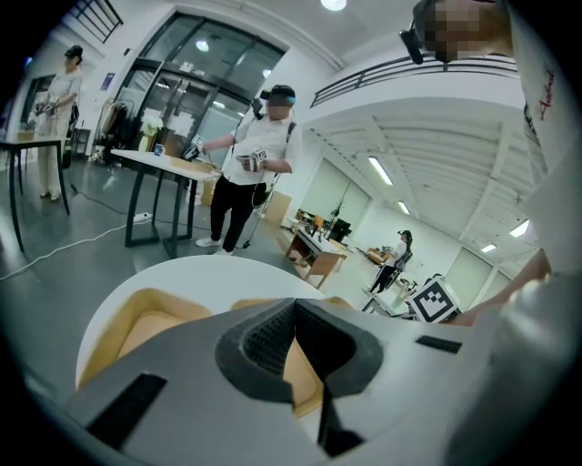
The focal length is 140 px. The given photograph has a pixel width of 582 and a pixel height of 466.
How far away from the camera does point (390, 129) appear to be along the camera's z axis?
1.711 meters

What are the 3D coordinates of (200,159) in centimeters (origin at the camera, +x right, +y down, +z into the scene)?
(-218.1, -168.9, 266.2)

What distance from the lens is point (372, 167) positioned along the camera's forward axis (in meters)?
3.478

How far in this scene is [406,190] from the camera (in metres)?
3.357

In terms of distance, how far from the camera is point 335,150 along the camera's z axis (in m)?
3.774

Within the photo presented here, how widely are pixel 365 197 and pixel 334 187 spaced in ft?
5.769

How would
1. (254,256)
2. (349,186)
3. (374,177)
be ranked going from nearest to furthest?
(254,256) → (374,177) → (349,186)

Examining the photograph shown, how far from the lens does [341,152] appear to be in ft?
12.016

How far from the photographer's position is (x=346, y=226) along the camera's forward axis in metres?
5.028

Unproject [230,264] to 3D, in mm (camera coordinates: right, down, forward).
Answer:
(-155, 82, 318)

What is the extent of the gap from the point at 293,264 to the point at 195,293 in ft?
6.320

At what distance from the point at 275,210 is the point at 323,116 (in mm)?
2535

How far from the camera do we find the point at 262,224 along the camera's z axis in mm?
2878

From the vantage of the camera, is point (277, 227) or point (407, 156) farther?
point (277, 227)

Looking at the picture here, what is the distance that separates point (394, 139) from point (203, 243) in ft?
11.019

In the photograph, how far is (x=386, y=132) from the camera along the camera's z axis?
5.980 feet

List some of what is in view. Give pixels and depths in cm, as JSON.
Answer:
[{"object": "person", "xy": [255, 164], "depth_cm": 84.1}]

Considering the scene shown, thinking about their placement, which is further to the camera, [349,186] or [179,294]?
[349,186]
